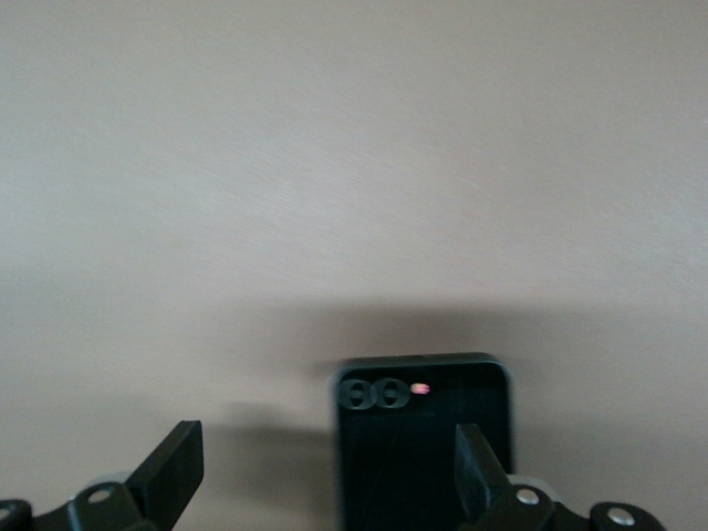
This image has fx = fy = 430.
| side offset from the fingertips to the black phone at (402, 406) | 3 cm to the right |
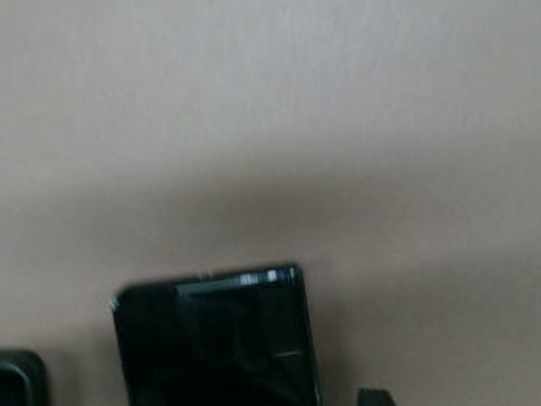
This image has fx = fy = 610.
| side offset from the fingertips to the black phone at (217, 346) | 1 cm to the right |
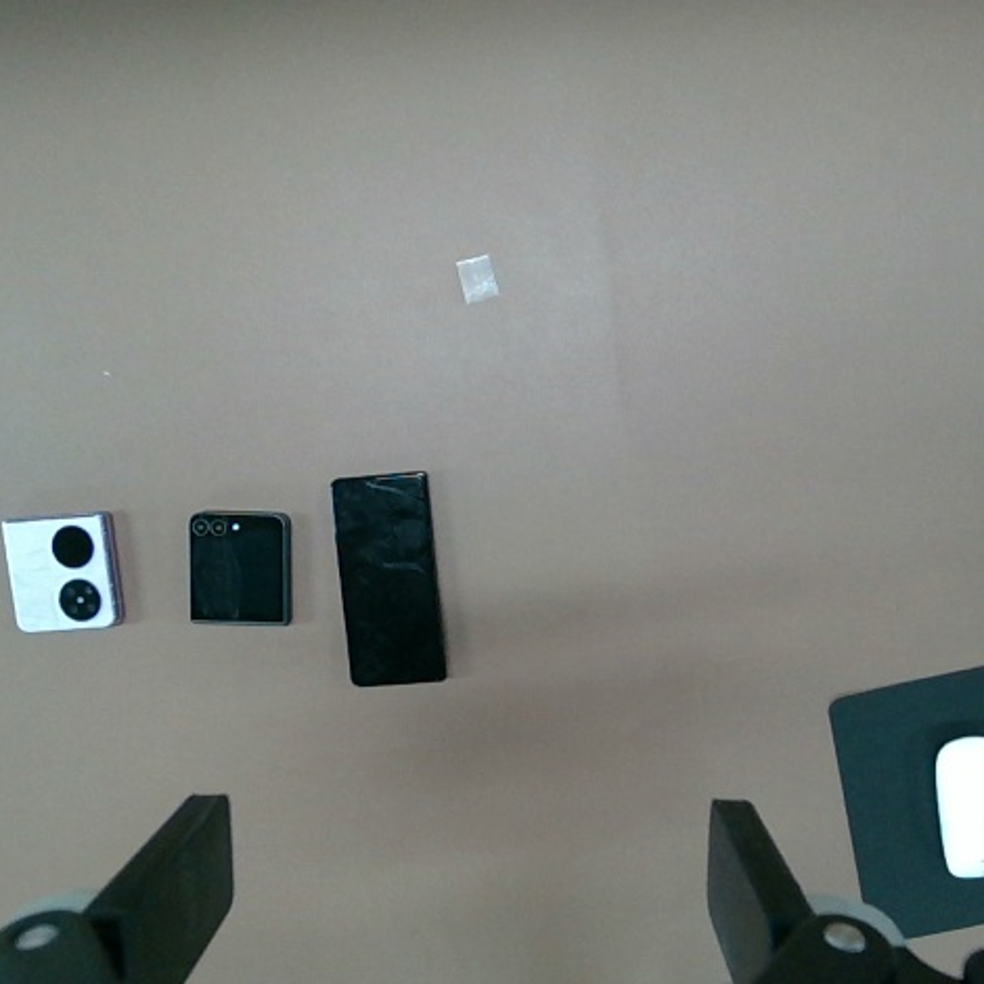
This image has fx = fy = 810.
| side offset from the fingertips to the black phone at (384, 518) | 9 cm to the left |
